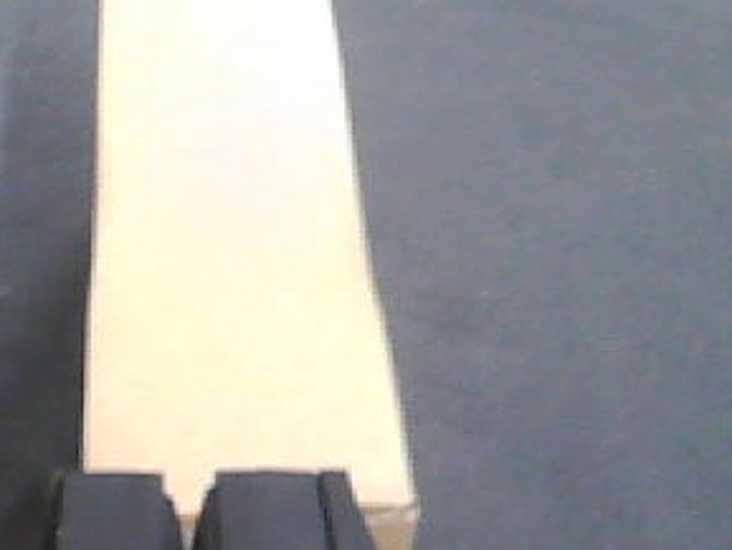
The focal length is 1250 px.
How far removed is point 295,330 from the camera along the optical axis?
0.23 m

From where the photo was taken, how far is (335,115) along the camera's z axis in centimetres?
27.1

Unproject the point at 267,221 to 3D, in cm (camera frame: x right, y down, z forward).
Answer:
(-1.9, -1.0, 24.7)

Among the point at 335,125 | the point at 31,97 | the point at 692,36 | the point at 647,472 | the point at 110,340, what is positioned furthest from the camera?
the point at 692,36

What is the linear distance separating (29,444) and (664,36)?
34.5 centimetres

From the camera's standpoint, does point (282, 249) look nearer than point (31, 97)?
Yes

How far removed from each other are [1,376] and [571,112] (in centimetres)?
26.2

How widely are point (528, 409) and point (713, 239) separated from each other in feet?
0.39

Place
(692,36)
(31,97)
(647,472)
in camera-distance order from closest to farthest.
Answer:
(647,472)
(31,97)
(692,36)

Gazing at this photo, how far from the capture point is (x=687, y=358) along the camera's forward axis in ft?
1.49

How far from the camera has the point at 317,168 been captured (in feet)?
0.85

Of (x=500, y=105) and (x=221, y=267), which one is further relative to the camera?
(x=500, y=105)

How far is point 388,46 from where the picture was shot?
0.54m

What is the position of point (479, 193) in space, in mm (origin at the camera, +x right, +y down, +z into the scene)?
(43, -31, 489)

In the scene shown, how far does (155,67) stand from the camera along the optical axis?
27.4cm

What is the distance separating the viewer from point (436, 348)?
43.6 cm

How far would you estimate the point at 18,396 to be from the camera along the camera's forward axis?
390mm

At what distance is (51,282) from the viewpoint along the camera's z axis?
42.2 cm

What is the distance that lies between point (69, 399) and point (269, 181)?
16.8cm

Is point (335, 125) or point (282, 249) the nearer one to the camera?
point (282, 249)

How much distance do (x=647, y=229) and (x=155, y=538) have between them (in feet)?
1.33

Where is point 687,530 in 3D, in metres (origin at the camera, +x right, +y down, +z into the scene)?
(0.095, 0.077, 0.407)

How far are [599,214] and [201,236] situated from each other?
0.916 ft
